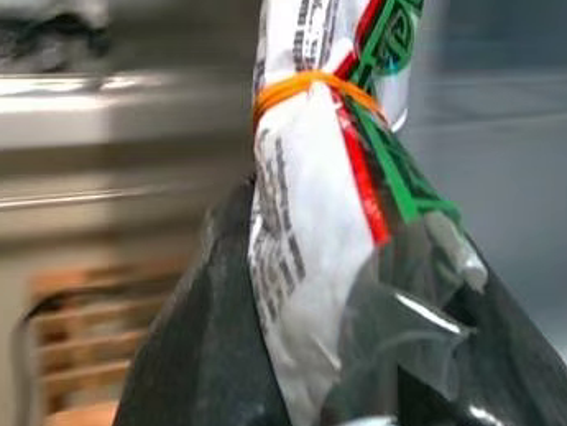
Q1. which one closer to camera, the surface at (82, 134) or the surface at (81, 50)? Reply in plain English.
A1. The surface at (82, 134) is nearer.

Q2. which one closer to camera, the surface at (388, 33) or the surface at (55, 22)? Reply in plain English.
A2. The surface at (388, 33) is nearer.

Q3. Find the distance between the surface at (566, 377) and the camera. Reply in plain English.
A3. Approximately 0.068 metres.

Q4. Distance of the surface at (329, 101) from the lens? Reply in plain English.
A4. The depth is 0.071 metres.

Q5. Checking: how far is the surface at (209, 287) from my camera right now? Reply in plain English.
A5. Its depth is about 0.066 metres.

Q6. How far is the surface at (388, 33) to the surface at (329, 101)? Reply in plain English.
A6. The distance is about 0.023 metres.

